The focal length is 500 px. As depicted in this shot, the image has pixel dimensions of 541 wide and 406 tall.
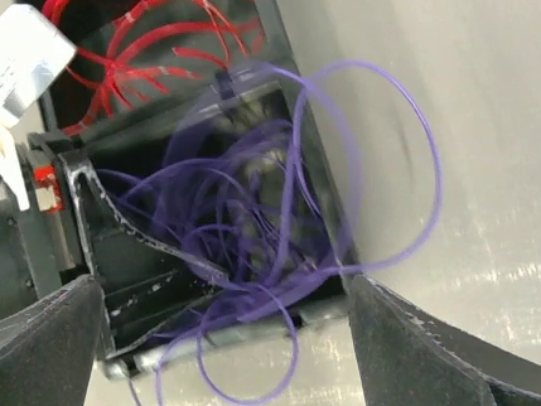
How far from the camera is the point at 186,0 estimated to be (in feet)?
1.10

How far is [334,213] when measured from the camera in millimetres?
252

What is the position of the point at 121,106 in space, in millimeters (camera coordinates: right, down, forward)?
(-105, -68, 344)

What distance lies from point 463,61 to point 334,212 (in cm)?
11.9

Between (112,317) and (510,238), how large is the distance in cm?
21.2

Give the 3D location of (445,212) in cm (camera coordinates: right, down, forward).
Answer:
(9.8, 0.6, 28.4)

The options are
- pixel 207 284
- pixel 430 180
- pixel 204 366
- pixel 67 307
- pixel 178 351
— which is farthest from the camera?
pixel 204 366

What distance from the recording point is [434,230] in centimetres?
28.5

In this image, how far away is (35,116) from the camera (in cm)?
36.7

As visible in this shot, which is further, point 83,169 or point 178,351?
point 178,351

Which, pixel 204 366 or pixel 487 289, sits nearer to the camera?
pixel 487 289

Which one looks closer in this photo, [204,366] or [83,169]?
[83,169]

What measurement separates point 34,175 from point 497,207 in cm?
23.5

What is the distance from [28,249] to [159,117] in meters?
0.09

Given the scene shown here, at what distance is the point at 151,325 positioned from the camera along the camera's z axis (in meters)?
0.24

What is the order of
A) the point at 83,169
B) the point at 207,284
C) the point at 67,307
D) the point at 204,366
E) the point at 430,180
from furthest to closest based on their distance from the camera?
the point at 204,366, the point at 430,180, the point at 207,284, the point at 83,169, the point at 67,307

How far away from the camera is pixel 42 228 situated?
7.78 inches

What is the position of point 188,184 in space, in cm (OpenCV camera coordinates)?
(-4.7, -1.0, 28.1)

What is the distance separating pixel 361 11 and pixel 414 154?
0.09m

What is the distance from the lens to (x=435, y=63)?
29.1cm

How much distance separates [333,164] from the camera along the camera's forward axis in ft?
0.99

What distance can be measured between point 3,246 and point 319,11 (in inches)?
8.94

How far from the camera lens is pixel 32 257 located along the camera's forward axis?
0.20m
